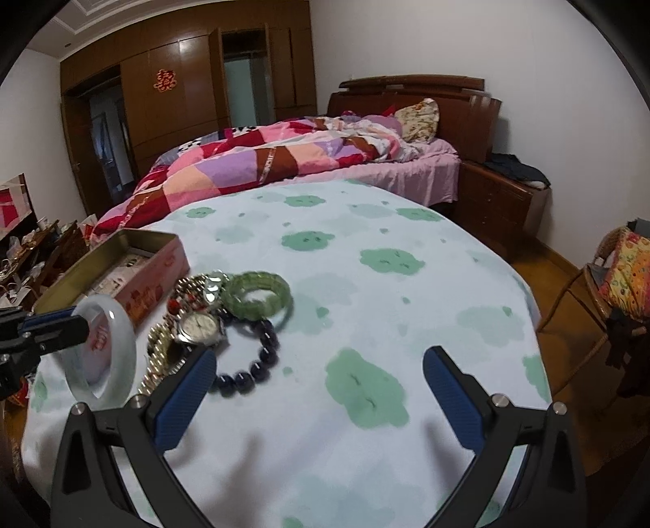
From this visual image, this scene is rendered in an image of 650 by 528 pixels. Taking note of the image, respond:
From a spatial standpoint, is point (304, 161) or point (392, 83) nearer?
point (304, 161)

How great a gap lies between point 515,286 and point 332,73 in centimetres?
345.3

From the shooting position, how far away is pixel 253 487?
0.101 m

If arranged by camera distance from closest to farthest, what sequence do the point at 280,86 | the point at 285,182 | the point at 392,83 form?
the point at 285,182, the point at 392,83, the point at 280,86

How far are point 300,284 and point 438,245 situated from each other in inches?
6.57

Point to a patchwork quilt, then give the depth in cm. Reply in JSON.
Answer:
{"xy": [264, 163], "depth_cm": 94.0}

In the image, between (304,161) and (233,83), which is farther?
(233,83)

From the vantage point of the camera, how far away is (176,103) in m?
2.177

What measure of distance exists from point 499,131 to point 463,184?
1.829 feet

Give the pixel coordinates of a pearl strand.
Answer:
[157,366]

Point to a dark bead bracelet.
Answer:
(260, 362)

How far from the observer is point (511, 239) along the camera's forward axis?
1.083m

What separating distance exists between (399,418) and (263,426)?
86 mm

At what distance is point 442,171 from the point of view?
1.224 meters

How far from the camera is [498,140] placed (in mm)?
1184

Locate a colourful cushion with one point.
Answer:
[622,276]

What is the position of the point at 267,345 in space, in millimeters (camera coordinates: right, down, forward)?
(-38, 52, 184)

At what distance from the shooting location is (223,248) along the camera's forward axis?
1.031 ft

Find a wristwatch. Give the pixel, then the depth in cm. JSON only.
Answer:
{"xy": [199, 327], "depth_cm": 18.4}

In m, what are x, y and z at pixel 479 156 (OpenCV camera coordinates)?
(1.020, -0.756, 1.184)

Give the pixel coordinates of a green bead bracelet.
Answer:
[260,291]

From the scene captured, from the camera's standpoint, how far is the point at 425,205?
4.218 feet

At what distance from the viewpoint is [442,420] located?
0.124m
